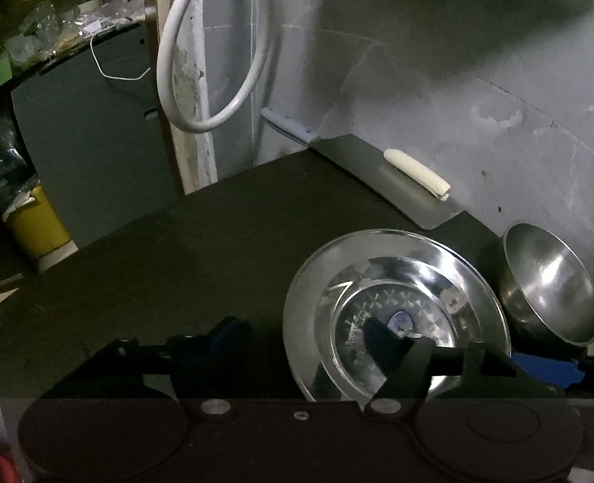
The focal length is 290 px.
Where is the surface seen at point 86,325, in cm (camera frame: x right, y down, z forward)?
(-15.2, 5.8, 16.2)

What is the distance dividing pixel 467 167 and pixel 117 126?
2.743 ft

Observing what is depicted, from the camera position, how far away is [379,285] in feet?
0.604

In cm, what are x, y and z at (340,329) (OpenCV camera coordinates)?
(2.5, 5.2, 16.4)

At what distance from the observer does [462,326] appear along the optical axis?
0.537 feet

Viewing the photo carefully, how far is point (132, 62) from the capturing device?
573 mm

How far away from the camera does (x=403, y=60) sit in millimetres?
251

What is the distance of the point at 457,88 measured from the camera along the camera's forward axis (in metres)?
0.223

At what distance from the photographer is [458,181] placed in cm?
27.3

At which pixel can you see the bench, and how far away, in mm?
[182, 257], 212 mm

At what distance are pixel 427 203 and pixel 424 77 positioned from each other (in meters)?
0.135

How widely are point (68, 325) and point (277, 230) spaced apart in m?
0.186

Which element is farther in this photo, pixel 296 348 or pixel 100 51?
pixel 100 51

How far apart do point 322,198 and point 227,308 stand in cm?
14.0

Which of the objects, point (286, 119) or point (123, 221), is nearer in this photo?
point (286, 119)

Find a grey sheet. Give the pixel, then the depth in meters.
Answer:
[387,184], 0.287 meters

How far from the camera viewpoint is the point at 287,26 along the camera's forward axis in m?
0.341

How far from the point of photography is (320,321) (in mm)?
162

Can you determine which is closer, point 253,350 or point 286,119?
point 253,350

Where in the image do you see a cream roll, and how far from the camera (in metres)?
[416,173], 0.288 metres

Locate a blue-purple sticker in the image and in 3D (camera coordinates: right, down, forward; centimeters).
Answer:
(400, 321), at (6.6, 5.1, 17.3)
